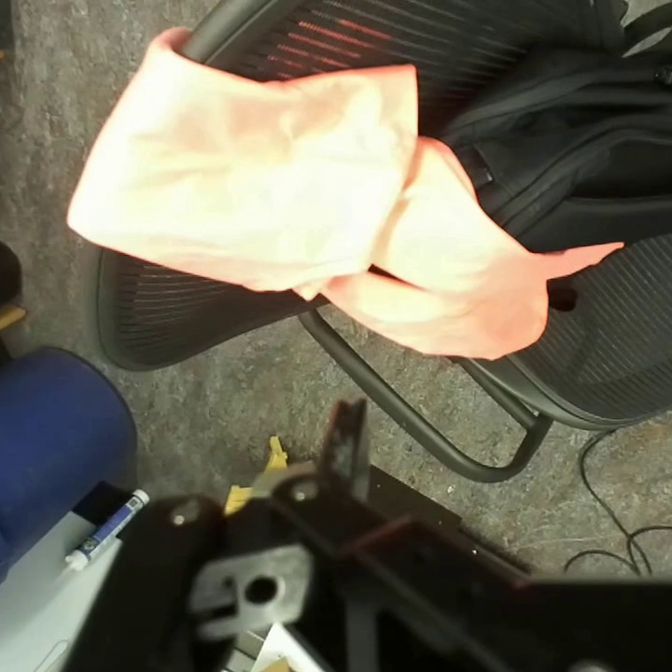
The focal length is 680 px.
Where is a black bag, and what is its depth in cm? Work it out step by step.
Position in the image: (612, 146)
Endpoints: (608, 53), (630, 242)
Size in the image = sqrt((630 - 608)^2 + (242 - 53)^2) = 190 px
Physical size: about 14.8 cm
Depth = focal length * physical size / size in the image = 680 * 14.8 / 190 = 53.0 cm
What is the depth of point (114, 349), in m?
0.59
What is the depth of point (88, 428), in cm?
224.5
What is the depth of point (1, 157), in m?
1.92
